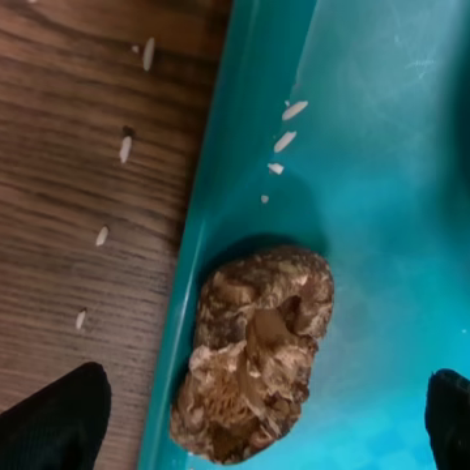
the teal tray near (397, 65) side relative to gripper (left/right) ... Right.
forward end effector travel left to the teal tray ... 1.5 in.
Gripper-view vertical move to the teal tray ... Up.
